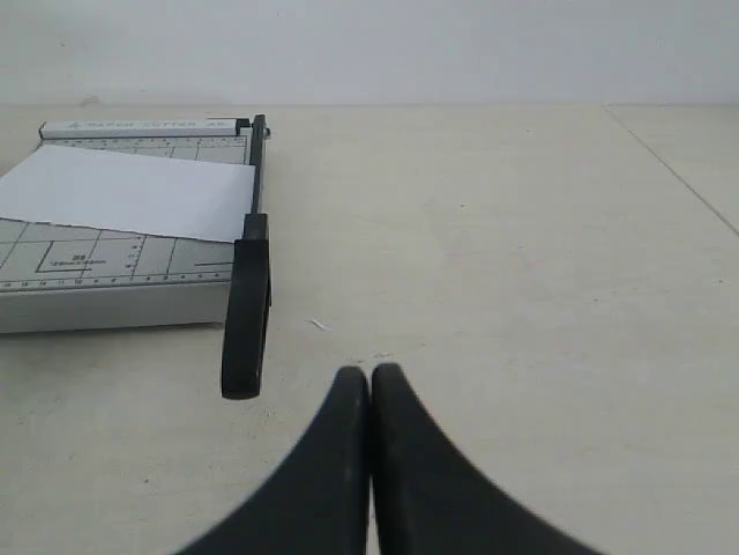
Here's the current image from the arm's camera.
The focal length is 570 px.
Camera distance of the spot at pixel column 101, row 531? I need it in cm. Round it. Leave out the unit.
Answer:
26
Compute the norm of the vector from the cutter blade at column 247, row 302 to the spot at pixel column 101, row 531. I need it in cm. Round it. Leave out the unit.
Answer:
12
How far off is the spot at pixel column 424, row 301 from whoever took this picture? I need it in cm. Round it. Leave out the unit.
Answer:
40
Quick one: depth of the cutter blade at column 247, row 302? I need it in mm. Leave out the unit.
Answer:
281
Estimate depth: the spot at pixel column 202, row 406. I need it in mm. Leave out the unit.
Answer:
320
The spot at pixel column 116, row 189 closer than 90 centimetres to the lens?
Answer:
yes
